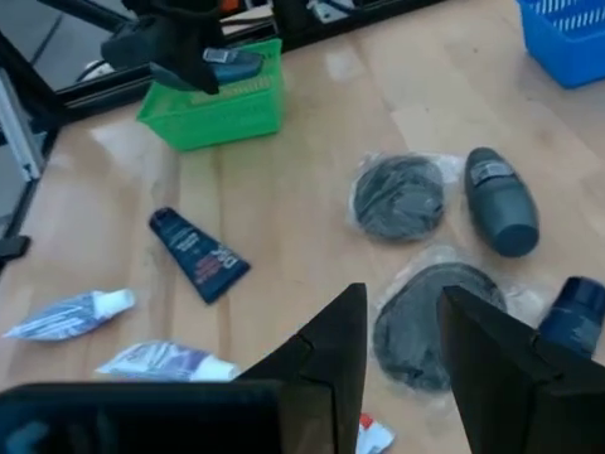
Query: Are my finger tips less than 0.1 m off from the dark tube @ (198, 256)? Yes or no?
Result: no
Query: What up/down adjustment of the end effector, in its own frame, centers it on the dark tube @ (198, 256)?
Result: down: 0.084 m
